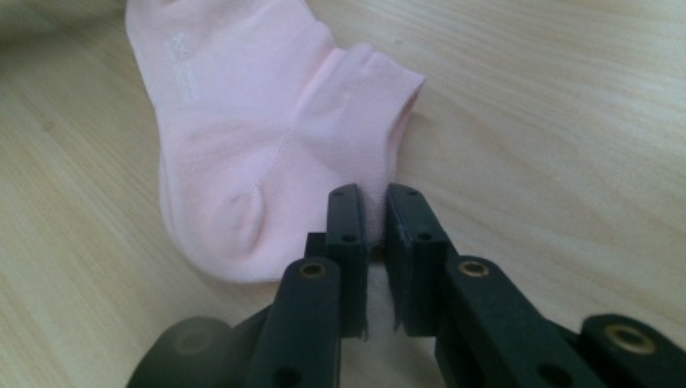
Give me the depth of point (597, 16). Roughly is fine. Roughly 6 in from the viewpoint.
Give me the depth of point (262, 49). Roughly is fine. Roughly 6 in from the viewpoint.
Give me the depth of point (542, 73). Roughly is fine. Roughly 6 in from the viewpoint.
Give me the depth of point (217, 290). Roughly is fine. Roughly 4 in from the viewpoint.
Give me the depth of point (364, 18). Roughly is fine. Roughly 7 in from the viewpoint.
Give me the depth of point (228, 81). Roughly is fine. Roughly 6 in from the viewpoint.
